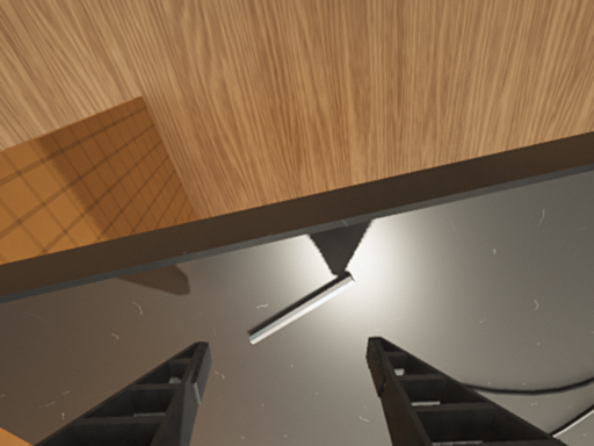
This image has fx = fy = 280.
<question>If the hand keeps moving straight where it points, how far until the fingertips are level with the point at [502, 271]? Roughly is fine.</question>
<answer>Something like 1 in.</answer>
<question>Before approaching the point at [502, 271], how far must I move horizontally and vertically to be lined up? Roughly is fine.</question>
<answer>I'd say 4 in right and 1 in up.</answer>
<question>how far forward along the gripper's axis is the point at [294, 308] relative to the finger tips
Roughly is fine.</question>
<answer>1 in.</answer>
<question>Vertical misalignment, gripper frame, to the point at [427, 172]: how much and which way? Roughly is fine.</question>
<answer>You need 2 in up.</answer>
